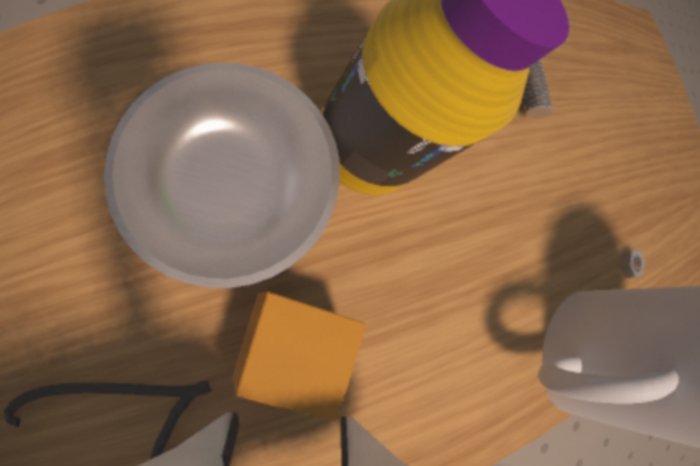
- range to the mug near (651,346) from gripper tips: 14.6 cm
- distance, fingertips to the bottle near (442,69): 12.2 cm
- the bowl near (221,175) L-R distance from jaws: left 2.8 cm
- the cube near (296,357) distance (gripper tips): 3.0 cm
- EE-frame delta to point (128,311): left 6.3 cm, up 3.2 cm, forward 2.0 cm
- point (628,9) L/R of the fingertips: right
